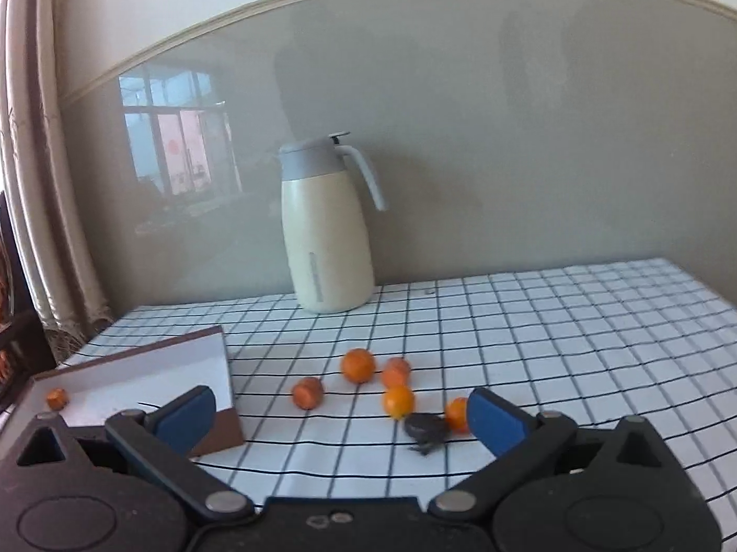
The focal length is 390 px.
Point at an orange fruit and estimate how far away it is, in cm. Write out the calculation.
Pixel: (358, 364)
Endpoints: (358, 348), (358, 383)
Apparent span = 383 - 348 = 35 px
Real span ~ 3.8 cm
Depth = focal length * real span / apparent span = 390 * 3.8 / 35 = 42.3 cm
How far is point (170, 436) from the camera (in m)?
0.095
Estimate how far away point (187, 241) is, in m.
0.746
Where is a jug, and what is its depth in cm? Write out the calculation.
Pixel: (326, 242)
Endpoints: (325, 136), (345, 310)
Apparent span = sqrt((345 - 325)**2 + (310 - 136)**2) = 175 px
Real span ~ 26.3 cm
Depth = focal length * real span / apparent span = 390 * 26.3 / 175 = 58.6 cm
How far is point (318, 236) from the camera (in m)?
0.564
